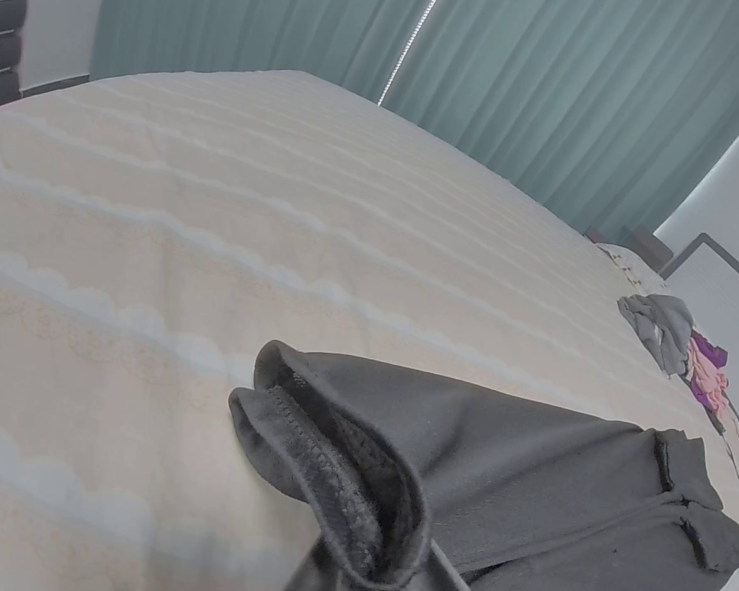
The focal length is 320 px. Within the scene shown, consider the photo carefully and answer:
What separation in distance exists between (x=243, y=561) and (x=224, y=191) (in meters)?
0.243

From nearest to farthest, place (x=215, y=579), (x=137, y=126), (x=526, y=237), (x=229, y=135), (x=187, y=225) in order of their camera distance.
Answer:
(x=215, y=579)
(x=187, y=225)
(x=137, y=126)
(x=229, y=135)
(x=526, y=237)

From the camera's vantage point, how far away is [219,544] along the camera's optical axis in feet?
0.270

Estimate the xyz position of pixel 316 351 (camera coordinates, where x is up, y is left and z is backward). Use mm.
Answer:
(-27, 25, -153)

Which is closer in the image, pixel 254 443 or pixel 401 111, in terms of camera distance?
pixel 254 443

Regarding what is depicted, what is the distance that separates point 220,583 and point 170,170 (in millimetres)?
273

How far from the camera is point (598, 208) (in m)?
1.612

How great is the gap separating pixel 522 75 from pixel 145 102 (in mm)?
1567

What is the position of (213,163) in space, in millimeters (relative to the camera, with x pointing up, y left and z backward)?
(120, 137, -268)

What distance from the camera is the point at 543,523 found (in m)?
0.129

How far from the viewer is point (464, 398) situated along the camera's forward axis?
6.29 inches

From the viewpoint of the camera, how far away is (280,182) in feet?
0.963

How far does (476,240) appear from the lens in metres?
0.429

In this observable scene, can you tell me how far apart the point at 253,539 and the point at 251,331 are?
9.6 cm

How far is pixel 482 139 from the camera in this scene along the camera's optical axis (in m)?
1.493

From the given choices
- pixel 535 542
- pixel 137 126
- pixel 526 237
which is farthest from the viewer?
pixel 526 237

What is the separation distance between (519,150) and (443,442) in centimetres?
173.0

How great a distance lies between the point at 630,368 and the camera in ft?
1.334

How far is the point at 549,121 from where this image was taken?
138.4 cm

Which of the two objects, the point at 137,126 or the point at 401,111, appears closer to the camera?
the point at 137,126

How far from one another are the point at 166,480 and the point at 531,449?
17.4 centimetres

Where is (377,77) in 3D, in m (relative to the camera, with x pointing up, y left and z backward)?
(1.016, -0.033, -1.390)

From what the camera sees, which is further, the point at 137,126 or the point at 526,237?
the point at 526,237
